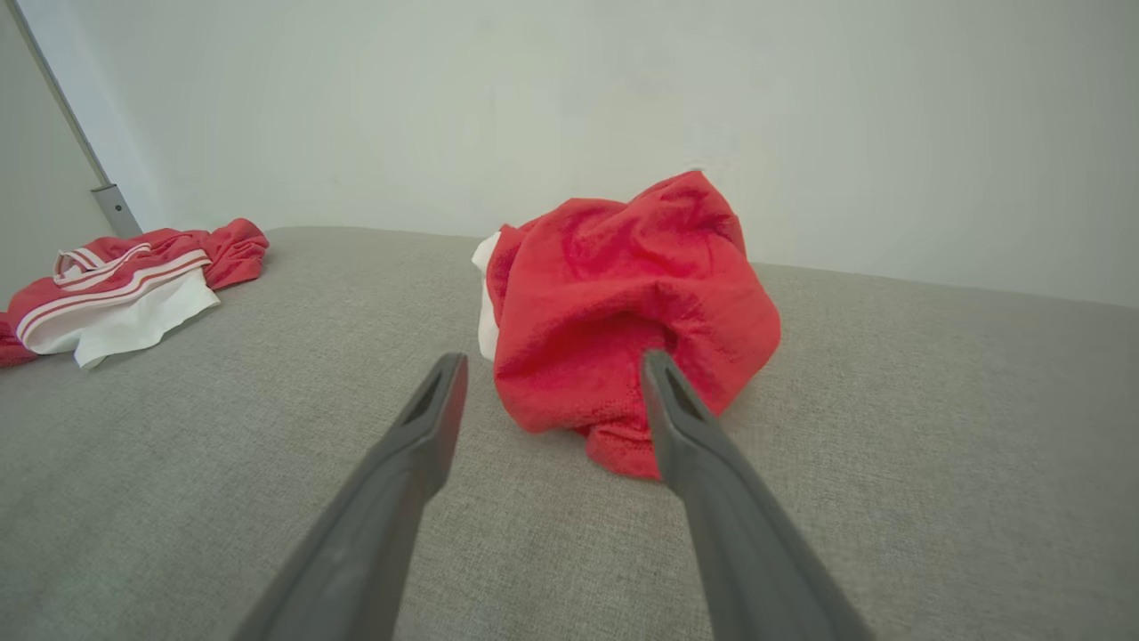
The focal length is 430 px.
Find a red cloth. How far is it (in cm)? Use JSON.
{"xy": [618, 265], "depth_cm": 21.5}
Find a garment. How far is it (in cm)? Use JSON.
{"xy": [125, 288], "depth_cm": 35.8}
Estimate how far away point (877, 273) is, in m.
0.51
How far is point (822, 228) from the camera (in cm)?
50.7
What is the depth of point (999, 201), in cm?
43.2
